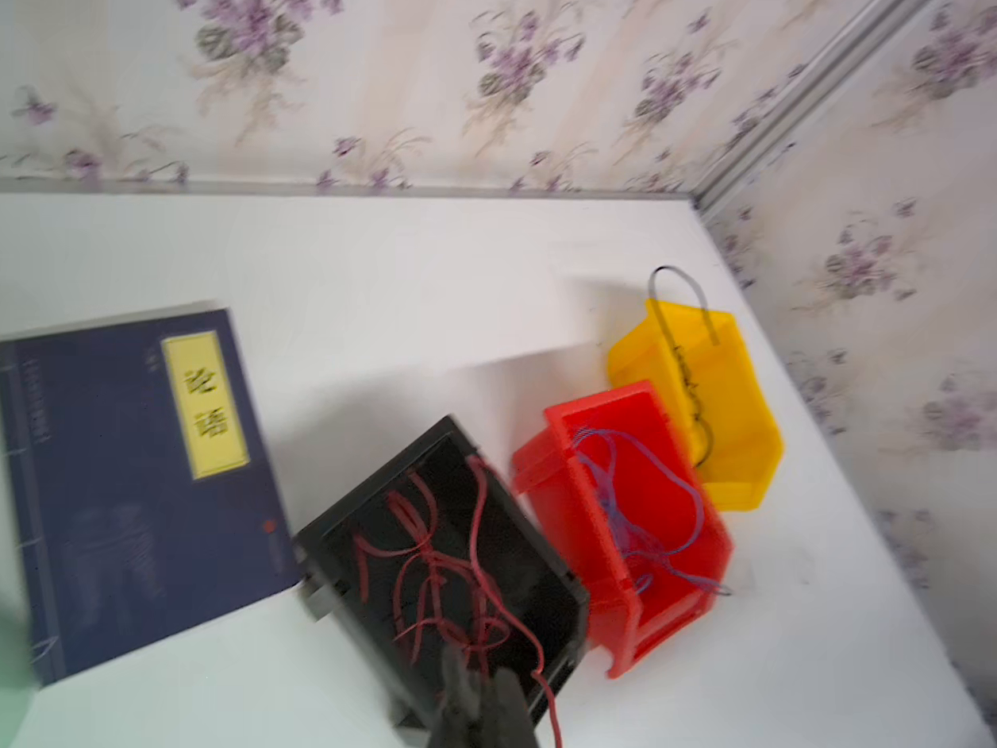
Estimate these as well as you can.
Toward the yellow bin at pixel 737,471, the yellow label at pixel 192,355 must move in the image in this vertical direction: down.
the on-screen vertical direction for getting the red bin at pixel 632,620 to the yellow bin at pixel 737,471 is up
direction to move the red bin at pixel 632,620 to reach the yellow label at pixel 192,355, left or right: left
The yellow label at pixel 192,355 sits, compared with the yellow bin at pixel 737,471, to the left in the photo.
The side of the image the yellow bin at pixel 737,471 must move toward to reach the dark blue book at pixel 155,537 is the left.
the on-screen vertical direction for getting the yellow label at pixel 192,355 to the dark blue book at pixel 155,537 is down
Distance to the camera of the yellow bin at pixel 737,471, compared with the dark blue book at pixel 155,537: farther.
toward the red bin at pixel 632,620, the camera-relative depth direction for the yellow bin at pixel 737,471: closer
